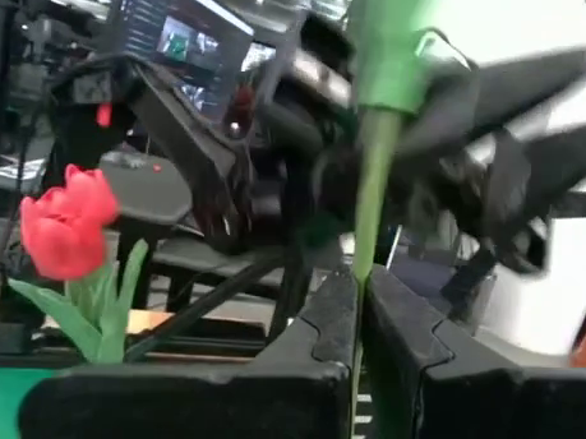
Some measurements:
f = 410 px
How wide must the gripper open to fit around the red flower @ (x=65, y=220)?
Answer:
6.6 centimetres.
